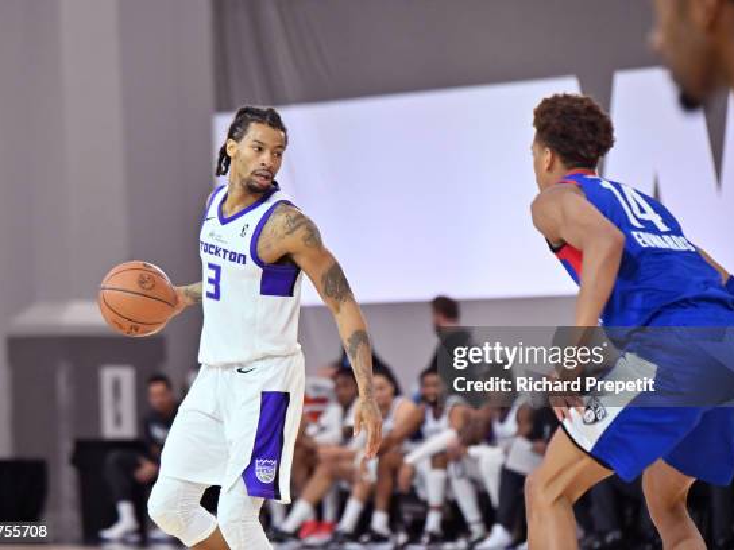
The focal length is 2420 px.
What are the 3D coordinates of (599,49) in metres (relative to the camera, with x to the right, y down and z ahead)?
(1.65, -1.60, 17.08)

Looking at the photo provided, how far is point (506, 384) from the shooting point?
8.43 metres

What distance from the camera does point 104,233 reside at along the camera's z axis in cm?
1924

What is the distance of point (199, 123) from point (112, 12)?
118cm

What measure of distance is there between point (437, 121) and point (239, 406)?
1014 cm

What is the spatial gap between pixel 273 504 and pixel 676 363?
956 cm

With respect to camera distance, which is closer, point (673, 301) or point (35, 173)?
point (673, 301)

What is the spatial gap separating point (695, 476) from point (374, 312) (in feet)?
36.6

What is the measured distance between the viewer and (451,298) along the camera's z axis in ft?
54.2

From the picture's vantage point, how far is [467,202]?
17698mm

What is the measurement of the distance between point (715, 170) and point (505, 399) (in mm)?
7008

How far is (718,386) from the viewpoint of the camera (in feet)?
23.2

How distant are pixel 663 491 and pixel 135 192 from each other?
40.1 feet

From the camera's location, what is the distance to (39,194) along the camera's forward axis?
63.8ft

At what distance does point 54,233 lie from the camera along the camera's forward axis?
19322mm

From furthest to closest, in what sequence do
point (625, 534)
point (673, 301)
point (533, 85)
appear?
point (533, 85) > point (625, 534) > point (673, 301)

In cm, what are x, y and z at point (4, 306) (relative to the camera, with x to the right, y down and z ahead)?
(-296, 26, 1972)

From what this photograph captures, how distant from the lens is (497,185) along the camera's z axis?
1747 centimetres

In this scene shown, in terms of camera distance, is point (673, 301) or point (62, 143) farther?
point (62, 143)

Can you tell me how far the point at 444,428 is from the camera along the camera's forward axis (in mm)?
15382

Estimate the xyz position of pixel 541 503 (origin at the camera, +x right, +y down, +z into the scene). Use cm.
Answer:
(51, 67, 706)

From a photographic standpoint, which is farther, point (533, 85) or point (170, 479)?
point (533, 85)

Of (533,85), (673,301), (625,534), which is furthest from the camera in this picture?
(533,85)
